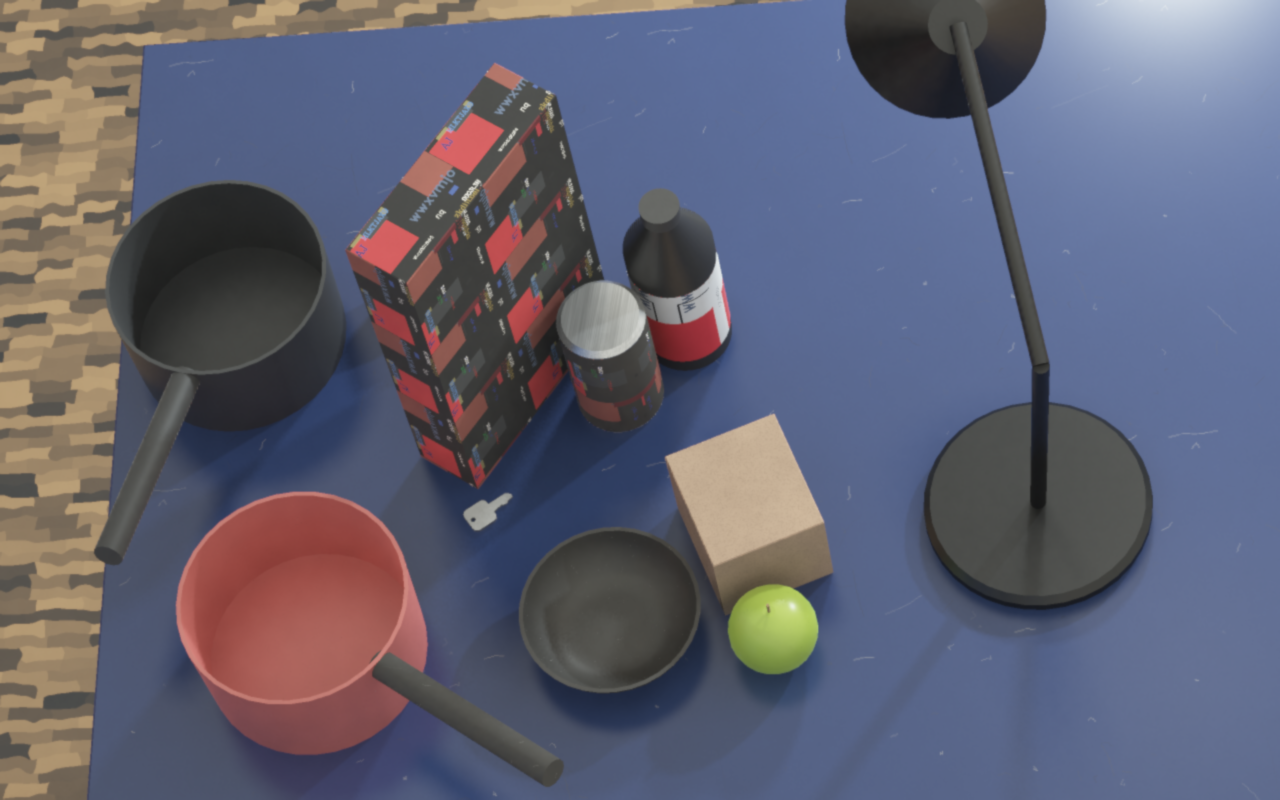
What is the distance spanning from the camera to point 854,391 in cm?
304.6

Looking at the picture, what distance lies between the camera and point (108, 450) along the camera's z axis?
3858 millimetres

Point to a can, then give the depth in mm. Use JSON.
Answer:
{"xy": [610, 356], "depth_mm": 2950}

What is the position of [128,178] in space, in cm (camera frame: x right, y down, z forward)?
(-50.6, -21.9, 400.5)

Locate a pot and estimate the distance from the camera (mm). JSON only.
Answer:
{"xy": [320, 632], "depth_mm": 3000}

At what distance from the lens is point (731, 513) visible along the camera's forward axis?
2917mm

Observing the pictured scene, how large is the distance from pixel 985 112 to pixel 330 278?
603 millimetres

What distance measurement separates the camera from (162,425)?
298.6 cm

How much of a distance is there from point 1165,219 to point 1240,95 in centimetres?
12.5

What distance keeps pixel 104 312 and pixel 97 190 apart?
14.1cm

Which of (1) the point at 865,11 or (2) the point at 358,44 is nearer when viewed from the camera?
(1) the point at 865,11

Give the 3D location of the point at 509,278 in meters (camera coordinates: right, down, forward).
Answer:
(-0.094, -0.087, 2.916)

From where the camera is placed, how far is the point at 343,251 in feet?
10.376

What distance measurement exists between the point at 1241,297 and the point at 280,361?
723 millimetres

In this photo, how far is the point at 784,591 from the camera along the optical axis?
2913 mm

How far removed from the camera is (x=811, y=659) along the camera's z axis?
2944 millimetres

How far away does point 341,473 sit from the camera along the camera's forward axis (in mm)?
3068

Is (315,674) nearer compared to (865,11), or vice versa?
(865,11)
